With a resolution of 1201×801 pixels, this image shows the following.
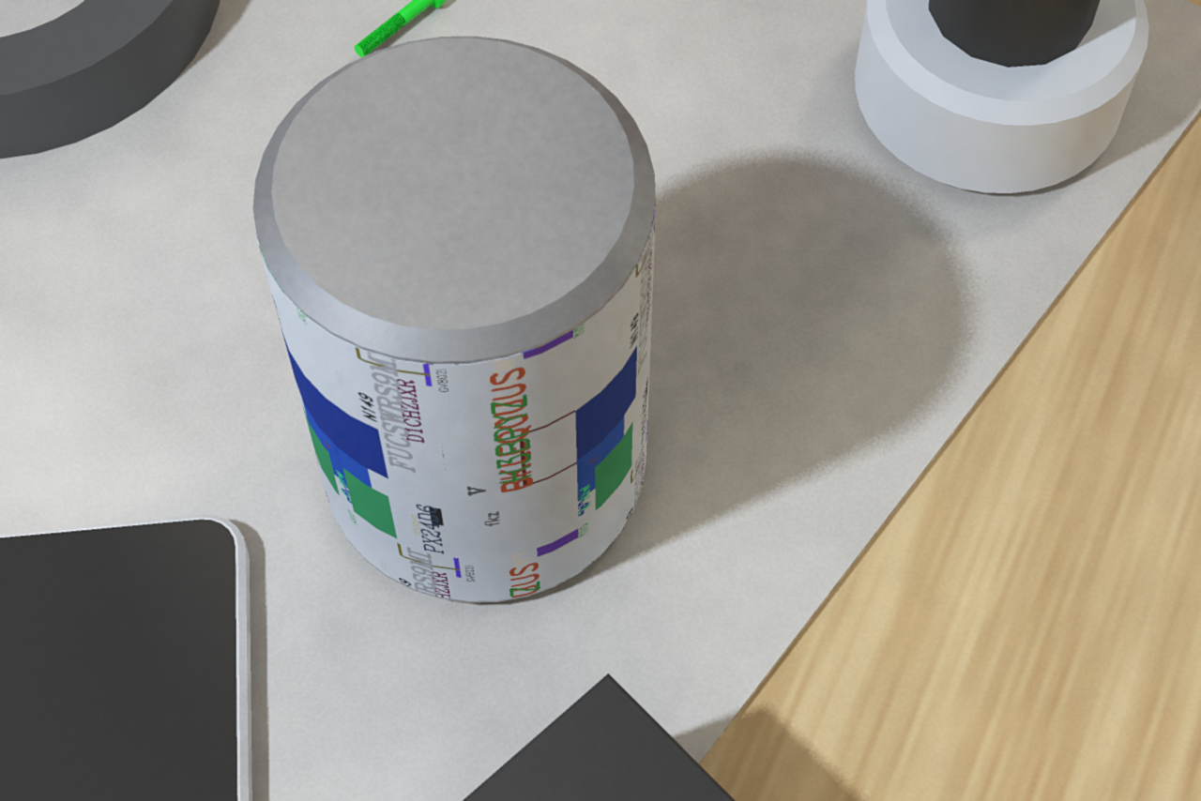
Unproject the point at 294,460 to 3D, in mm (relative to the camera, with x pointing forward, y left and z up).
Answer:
(444, 71, -14)

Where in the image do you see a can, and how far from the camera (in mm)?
[466,309], 334 mm

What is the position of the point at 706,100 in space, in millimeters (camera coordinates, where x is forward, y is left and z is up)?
(498, -28, 78)

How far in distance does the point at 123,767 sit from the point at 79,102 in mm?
175

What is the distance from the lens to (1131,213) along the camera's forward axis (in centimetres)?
48.2

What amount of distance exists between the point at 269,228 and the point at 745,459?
0.14 meters

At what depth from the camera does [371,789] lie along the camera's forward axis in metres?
0.40

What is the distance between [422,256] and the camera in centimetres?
34.0

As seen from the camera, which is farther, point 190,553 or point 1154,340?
point 1154,340

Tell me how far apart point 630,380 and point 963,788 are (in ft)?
0.38

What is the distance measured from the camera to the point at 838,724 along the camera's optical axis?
1.358ft

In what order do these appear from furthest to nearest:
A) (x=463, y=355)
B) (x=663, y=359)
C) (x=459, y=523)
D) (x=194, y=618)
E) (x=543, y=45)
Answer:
(x=543, y=45) > (x=663, y=359) > (x=194, y=618) > (x=459, y=523) > (x=463, y=355)

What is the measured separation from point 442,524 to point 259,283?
4.30 inches

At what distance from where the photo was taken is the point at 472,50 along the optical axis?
0.36 m

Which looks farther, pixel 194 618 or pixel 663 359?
pixel 663 359

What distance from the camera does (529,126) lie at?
35.4cm

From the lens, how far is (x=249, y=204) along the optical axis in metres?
0.48

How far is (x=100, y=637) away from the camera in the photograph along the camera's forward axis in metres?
0.41
